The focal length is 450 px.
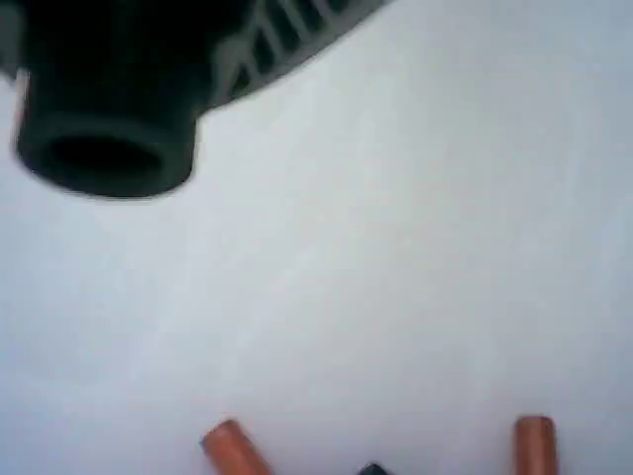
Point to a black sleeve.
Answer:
[104,134]

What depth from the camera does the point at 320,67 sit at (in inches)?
8.53

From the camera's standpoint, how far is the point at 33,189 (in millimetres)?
230

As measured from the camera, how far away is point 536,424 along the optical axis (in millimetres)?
257
